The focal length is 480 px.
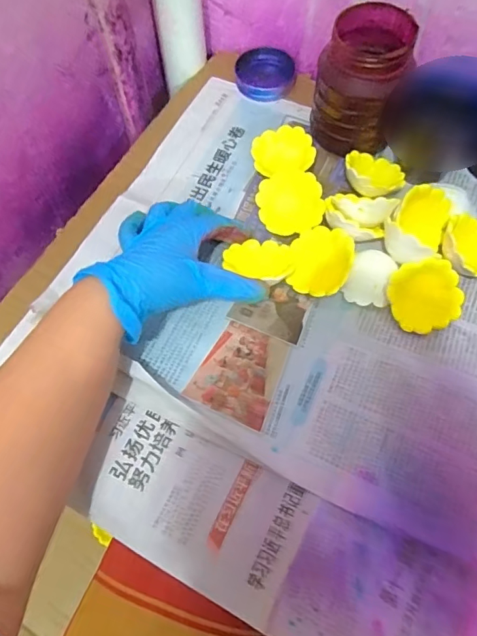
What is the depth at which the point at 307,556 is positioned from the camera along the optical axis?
0.33 meters

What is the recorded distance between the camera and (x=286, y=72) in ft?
1.72

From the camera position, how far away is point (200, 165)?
47.7cm

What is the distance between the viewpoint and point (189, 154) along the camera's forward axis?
0.48 metres

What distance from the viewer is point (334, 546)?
328 mm

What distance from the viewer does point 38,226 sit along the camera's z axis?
49.9cm

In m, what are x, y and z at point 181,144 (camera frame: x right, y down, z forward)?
(-0.058, -0.177, 0.487)

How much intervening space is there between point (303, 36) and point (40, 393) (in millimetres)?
438

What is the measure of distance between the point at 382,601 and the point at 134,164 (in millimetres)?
429

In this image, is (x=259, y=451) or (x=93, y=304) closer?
(x=93, y=304)

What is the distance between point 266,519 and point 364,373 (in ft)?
0.43

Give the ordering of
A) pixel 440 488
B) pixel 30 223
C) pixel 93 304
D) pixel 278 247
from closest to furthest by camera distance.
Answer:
pixel 93 304
pixel 440 488
pixel 278 247
pixel 30 223

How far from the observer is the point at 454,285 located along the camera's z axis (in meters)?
0.38

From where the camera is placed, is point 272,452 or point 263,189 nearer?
point 272,452

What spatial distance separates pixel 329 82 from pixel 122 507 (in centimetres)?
38.9

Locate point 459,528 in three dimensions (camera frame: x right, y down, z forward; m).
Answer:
(0.151, 0.144, 0.327)

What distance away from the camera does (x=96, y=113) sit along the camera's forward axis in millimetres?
502

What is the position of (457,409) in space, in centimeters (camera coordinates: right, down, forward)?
(16.4, 6.9, 35.7)

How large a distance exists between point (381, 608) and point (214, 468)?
0.14m

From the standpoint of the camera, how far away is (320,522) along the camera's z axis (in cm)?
33.3

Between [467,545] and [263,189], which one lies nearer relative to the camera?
[467,545]

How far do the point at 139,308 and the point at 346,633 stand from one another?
25.1cm

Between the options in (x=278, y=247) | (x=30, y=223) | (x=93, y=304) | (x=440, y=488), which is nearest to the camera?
(x=93, y=304)
